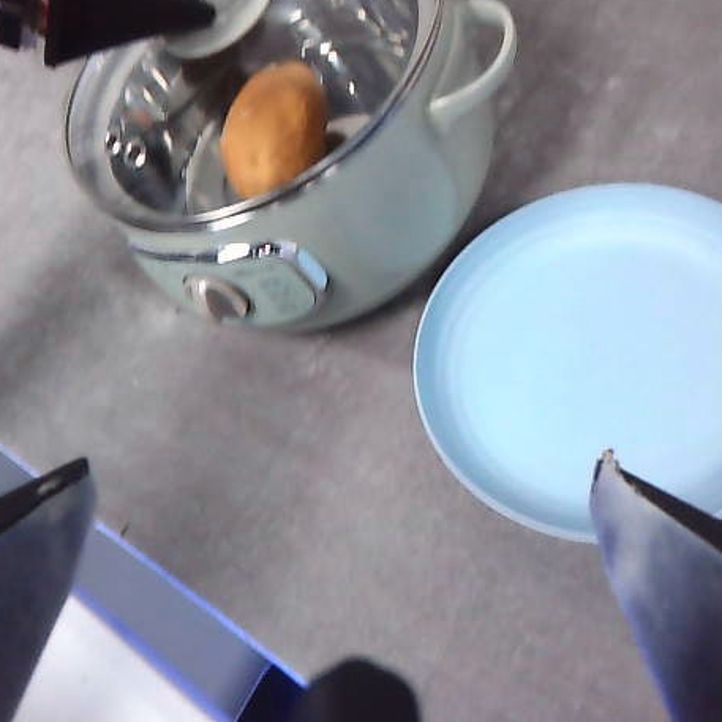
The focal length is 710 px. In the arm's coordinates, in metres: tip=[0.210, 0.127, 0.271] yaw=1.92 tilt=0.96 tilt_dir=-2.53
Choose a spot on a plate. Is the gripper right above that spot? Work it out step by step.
Plate: pixel (618, 351)
Spot straight below the gripper: (525, 661)
Gap right in the image ~ 0.070 m
Gap up in the image ~ 0.150 m
Image right, in the arm's axes = (cos(yaw), sin(yaw)) = (cos(1.92), sin(1.92)) = (-0.342, 0.940)
Image up, in the arm's axes = (-sin(yaw), cos(yaw)) = (-0.940, -0.342)
Move = gap right * image right + gap up * image up = 0.070 * (-0.342, 0.940) + 0.150 * (-0.940, -0.342) = (-0.165, 0.014) m
Target = tip + move = (0.210, 0.127) + (-0.165, 0.014) = (0.045, 0.141) m
Distance to move = sqrt((-0.165)**2 + 0.014**2) = 0.166 m
Lined up (within 0.02 m)? 0.166 >= 0.02, so no
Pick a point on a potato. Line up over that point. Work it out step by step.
Potato: pixel (274, 127)
Spot straight below the gripper: (525, 661)
Gap right in the image ~ -0.100 m
Gap up in the image ~ 0.281 m
Image right, in the arm's axes = (cos(yaw), sin(yaw)) = (cos(1.92), sin(1.92)) = (-0.342, 0.940)
Image up, in the arm's axes = (-sin(yaw), cos(yaw)) = (-0.940, -0.342)
Move = gap right * image right + gap up * image up = -0.100 * (-0.342, 0.940) + 0.281 * (-0.940, -0.342) = (-0.230, -0.190) m
Target = tip + move = (0.210, 0.127) + (-0.230, -0.190) = (-0.020, -0.063) m
Distance to move = sqrt((-0.230)**2 + (-0.190)**2) = 0.298 m
Lined up before the move (within 0.02 m)? 0.298 >= 0.02, so no
